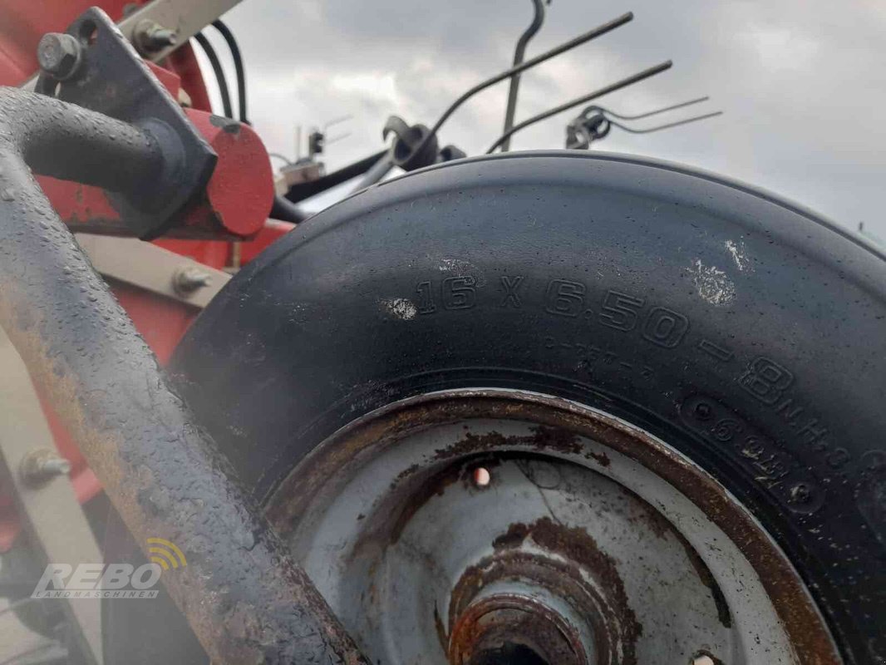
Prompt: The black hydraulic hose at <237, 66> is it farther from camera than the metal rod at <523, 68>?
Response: Yes.

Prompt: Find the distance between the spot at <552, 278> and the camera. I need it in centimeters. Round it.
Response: 58 cm.

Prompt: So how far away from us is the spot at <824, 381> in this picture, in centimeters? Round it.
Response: 54 cm.

